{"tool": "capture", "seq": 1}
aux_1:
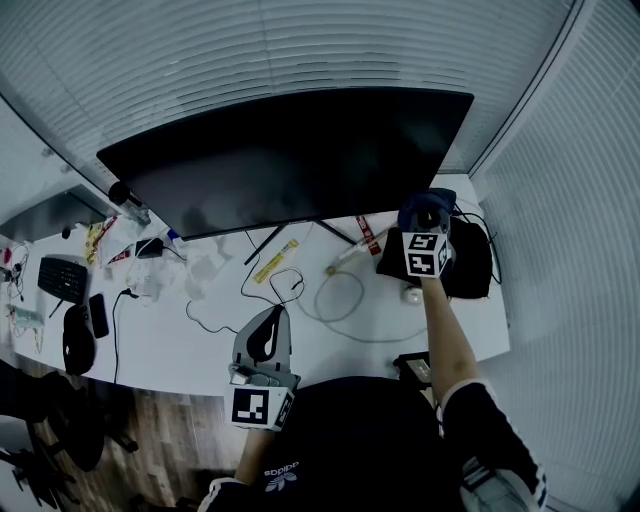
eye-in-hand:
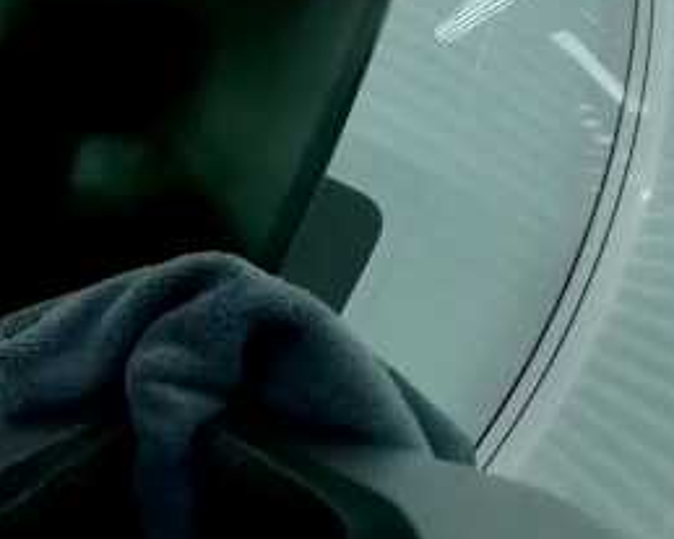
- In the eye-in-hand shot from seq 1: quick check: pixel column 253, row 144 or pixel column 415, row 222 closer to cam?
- Pixel column 253, row 144.
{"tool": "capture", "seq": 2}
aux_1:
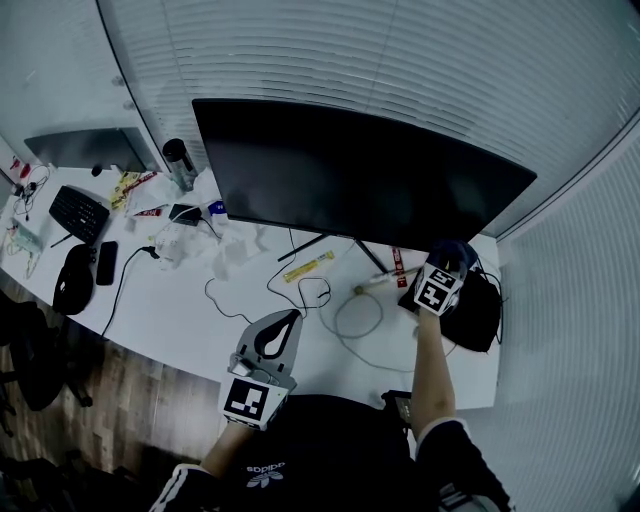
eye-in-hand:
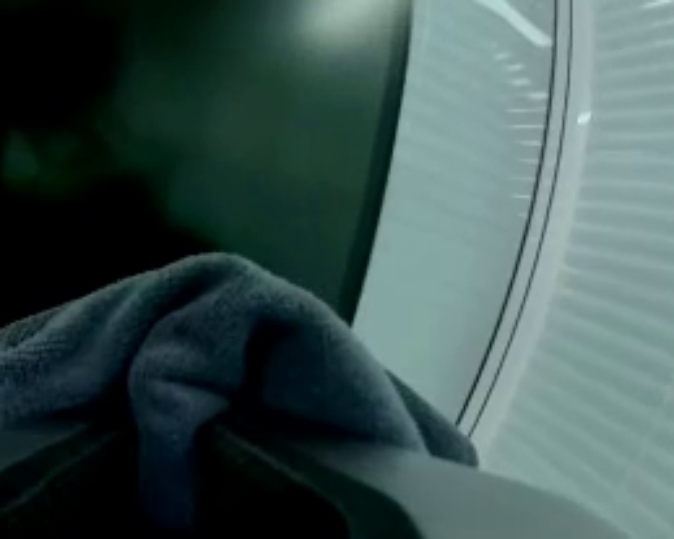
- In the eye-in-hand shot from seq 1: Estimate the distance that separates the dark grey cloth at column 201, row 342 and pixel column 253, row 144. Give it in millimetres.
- Roughly 54 mm.
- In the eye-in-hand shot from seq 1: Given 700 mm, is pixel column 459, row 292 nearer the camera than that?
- Yes.
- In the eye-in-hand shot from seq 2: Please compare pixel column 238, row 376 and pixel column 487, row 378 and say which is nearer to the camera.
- Pixel column 238, row 376.
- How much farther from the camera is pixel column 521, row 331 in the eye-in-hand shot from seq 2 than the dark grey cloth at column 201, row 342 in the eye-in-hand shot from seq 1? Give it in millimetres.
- 356 mm.
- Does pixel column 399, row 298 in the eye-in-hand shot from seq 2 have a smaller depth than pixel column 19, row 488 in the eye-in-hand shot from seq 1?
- No.
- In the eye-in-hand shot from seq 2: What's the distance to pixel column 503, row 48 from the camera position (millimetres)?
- Roughly 389 mm.
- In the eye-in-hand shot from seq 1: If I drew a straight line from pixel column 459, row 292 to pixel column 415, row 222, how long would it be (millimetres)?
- Roughly 75 mm.
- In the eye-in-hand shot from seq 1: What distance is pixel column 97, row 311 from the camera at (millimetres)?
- Roughly 85 mm.
